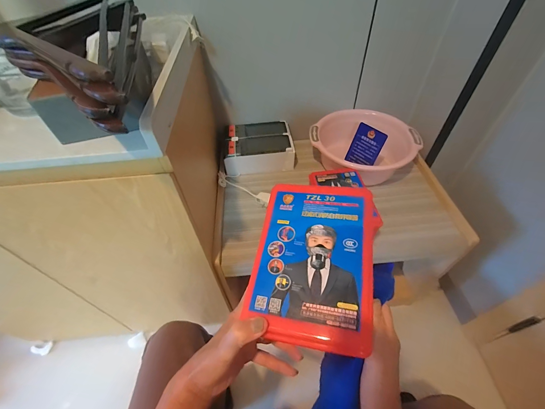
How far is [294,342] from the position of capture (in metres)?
0.264

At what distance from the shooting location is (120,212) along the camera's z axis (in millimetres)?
462

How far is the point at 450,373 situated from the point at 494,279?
39.9 centimetres

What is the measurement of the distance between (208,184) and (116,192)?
329mm

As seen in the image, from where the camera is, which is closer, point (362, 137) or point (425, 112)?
point (362, 137)

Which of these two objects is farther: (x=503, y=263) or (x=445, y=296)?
(x=445, y=296)

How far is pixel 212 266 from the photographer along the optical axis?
63.7 centimetres

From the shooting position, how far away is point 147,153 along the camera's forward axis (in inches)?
13.92

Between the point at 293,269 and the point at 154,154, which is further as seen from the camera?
the point at 154,154

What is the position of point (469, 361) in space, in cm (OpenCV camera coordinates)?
(69.3, 55.3, 89.9)

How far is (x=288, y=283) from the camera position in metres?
0.282

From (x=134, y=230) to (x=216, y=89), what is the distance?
50.8 centimetres

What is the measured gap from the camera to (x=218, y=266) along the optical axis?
64.5 centimetres

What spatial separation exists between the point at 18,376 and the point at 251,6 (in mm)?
1496

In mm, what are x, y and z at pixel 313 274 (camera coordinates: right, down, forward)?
(46, 77, 282)

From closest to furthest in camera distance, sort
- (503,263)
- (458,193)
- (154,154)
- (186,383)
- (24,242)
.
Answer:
(186,383) → (154,154) → (24,242) → (503,263) → (458,193)

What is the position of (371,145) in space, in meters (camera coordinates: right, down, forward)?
(0.301, -0.181, 0.780)

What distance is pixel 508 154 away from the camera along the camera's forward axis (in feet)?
2.483

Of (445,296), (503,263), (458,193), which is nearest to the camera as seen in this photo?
(503,263)

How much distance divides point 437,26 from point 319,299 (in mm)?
899

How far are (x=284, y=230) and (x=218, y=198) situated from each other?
0.491 metres

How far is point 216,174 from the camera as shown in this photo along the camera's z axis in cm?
79.4

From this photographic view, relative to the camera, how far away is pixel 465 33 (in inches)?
28.74
